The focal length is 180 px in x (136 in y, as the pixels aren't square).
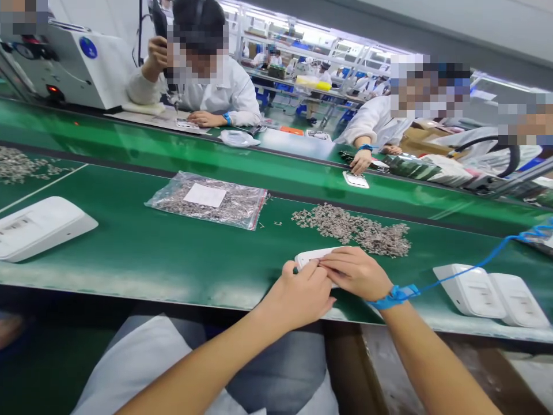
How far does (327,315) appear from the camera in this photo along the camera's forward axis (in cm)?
32.7

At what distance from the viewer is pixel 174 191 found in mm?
427

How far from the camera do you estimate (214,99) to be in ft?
2.93

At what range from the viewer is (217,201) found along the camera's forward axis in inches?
16.71

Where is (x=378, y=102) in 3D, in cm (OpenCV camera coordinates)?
(51.2, -70.5, 94.9)

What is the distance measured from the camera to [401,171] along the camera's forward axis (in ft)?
2.98

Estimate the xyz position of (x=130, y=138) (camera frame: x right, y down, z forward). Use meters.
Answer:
(-0.685, -0.428, 0.814)

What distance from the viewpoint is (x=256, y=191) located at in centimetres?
50.4

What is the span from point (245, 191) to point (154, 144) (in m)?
0.76

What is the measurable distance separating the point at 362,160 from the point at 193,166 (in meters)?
0.89

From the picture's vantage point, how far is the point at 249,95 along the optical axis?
35.73 inches

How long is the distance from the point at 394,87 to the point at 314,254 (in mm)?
1165

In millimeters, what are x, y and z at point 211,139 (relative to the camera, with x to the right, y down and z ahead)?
(-262, -360, 715)

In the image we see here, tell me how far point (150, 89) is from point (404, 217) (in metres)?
1.36

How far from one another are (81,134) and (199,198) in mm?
817

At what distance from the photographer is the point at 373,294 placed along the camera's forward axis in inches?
11.62

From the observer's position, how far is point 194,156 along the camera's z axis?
101.0 centimetres
